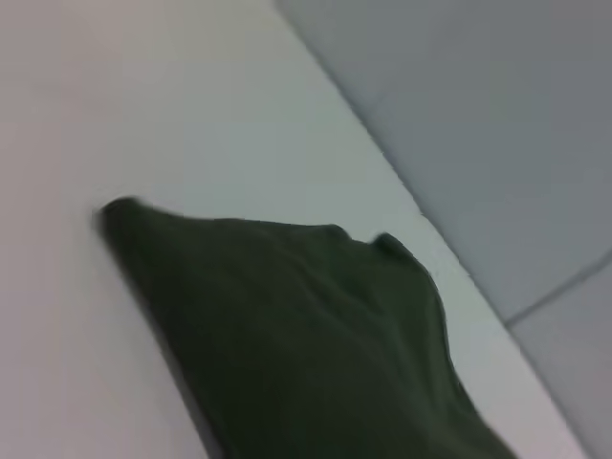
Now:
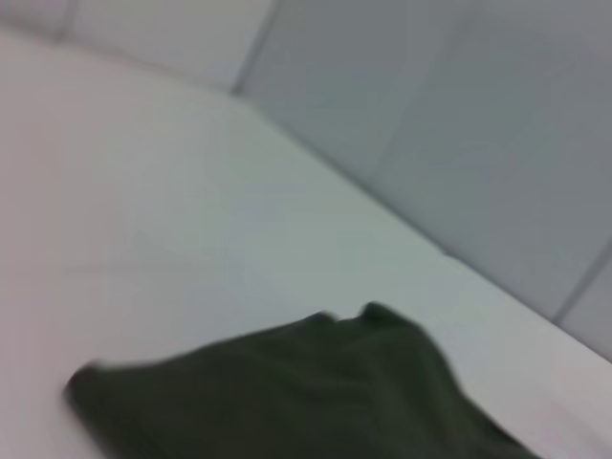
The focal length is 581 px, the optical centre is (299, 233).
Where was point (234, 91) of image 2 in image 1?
out of view
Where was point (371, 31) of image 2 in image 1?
out of view
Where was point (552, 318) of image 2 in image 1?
[505, 321]
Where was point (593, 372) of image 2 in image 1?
[529, 389]
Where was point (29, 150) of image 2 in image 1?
out of view
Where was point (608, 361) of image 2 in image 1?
[545, 382]
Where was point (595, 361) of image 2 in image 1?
[533, 378]
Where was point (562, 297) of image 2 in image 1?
[523, 303]
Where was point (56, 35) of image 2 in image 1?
out of view
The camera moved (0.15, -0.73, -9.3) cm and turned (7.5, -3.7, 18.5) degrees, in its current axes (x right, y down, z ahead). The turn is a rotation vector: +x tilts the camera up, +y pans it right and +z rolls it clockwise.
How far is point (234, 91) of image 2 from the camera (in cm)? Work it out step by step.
Same point in image 1: out of view, so can't triangulate
Depth by eye ≈ 114.7 cm
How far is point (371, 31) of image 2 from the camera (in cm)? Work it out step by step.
Same point in image 1: out of view, so can't triangulate
Depth by eye ≈ 107.9 cm
